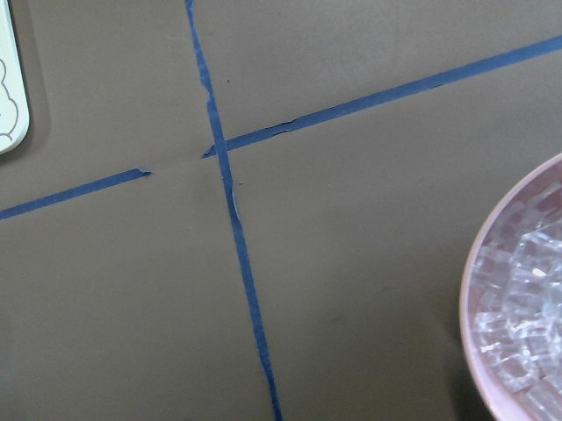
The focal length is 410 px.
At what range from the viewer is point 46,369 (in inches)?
16.22

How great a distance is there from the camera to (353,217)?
342 mm

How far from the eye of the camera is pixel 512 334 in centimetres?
26.2

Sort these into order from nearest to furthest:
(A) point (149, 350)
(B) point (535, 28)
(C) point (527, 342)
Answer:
1. (C) point (527, 342)
2. (B) point (535, 28)
3. (A) point (149, 350)

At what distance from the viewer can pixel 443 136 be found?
327 millimetres

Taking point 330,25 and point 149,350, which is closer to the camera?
point 330,25

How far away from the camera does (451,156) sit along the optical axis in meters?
0.325

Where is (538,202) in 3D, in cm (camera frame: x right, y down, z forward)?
(17.2, -0.5, 27.1)

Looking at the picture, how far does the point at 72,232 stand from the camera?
410 mm

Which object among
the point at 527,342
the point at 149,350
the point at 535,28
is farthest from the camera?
the point at 149,350

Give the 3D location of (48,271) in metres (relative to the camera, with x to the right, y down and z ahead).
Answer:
(-0.239, 0.064, 0.416)

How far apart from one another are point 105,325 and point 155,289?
0.216 feet

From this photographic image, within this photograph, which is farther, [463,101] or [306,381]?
[306,381]

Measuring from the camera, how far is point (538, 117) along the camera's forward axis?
0.310 metres

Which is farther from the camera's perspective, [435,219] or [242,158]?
[242,158]

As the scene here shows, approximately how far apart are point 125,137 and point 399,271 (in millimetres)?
287

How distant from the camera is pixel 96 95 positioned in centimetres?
40.9

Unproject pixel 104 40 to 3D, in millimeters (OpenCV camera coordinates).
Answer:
(-180, -170, 410)

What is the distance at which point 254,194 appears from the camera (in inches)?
14.35

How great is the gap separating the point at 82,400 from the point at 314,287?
0.262 m

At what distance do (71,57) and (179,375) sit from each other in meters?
0.338

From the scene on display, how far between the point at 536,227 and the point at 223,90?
27.5 centimetres

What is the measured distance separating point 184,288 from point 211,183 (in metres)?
0.100
